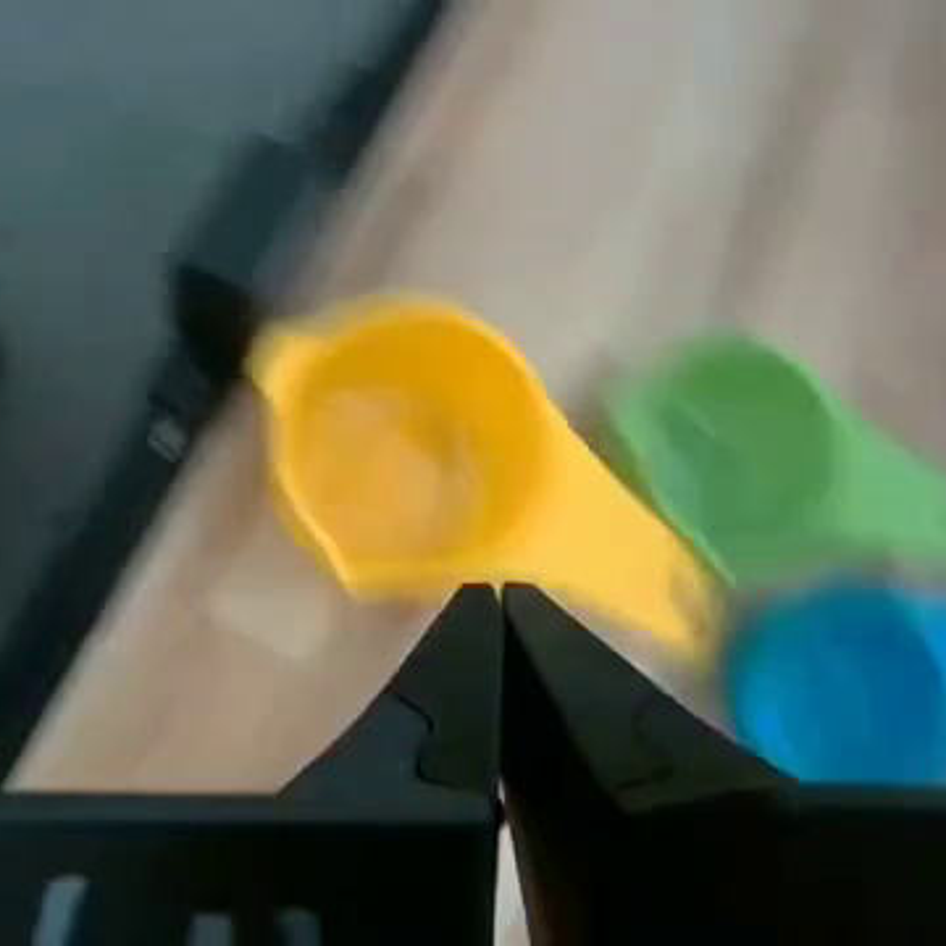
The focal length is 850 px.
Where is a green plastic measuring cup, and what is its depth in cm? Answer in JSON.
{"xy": [800, 497], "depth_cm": 26.3}
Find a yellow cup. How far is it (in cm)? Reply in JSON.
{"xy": [442, 487], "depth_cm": 25.4}
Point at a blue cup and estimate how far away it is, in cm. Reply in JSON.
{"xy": [881, 674], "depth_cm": 26.1}
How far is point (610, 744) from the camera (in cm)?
6.5
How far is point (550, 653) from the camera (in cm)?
8.3
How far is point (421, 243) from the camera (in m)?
0.284
